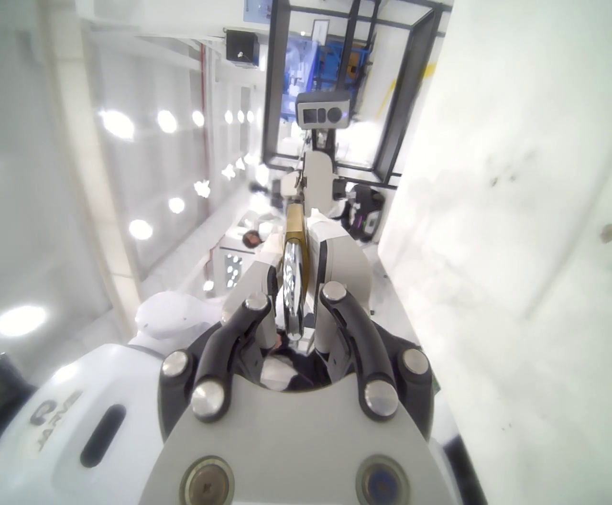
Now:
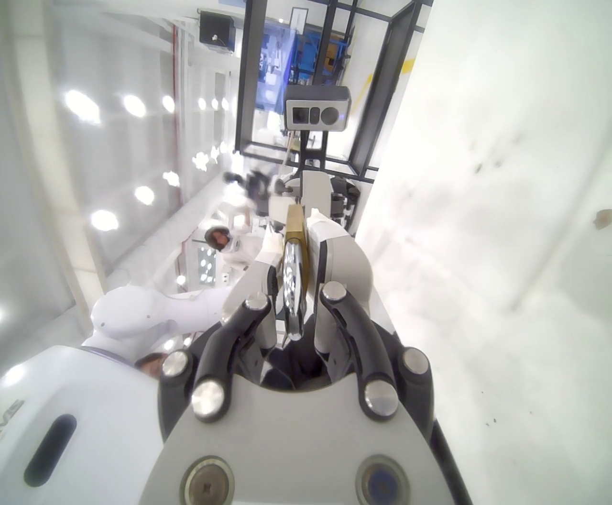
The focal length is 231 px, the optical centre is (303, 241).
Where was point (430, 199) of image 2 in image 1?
[449, 209]
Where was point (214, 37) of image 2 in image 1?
[240, 54]
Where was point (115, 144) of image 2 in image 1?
[150, 158]
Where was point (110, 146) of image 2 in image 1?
[145, 160]
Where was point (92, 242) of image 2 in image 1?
[129, 250]
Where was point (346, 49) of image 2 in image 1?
[368, 56]
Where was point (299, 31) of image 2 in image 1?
[321, 43]
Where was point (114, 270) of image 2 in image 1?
[149, 276]
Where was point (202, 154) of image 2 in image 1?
[230, 165]
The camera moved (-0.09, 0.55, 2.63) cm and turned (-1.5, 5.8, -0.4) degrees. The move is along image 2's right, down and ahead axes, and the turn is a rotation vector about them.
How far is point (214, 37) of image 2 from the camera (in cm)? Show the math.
Match in image 1: (240, 54)
Lens distortion: too large to triangulate
Depth ≈ 346.9 cm
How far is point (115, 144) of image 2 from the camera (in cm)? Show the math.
Match in image 1: (150, 158)
Lens distortion: too large to triangulate
Depth ≈ 345.9 cm
